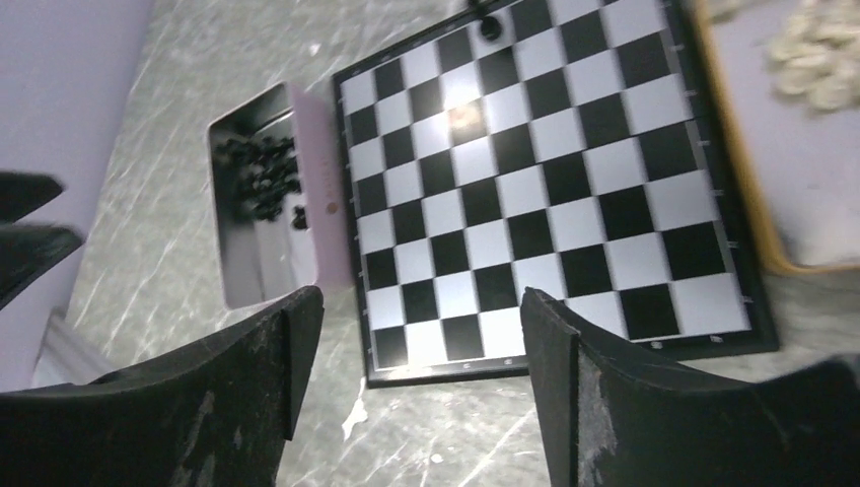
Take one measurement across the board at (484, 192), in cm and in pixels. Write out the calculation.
Real size ≈ 27.7 cm
Edge pixels: (350, 207), (728, 165)
Apparent size = sqrt((728 - 350)^2 + (207 - 165)^2) = 380 px
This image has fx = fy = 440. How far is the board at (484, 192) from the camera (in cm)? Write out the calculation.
Depth = focal length * real size / apparent size = 440 * 27.7 / 380 = 32.1 cm
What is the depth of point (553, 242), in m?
0.30
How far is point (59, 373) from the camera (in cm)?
60.5
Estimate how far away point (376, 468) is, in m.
0.36
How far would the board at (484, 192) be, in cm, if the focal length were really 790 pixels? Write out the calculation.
Depth = focal length * real size / apparent size = 790 * 27.7 / 380 = 57.6 cm
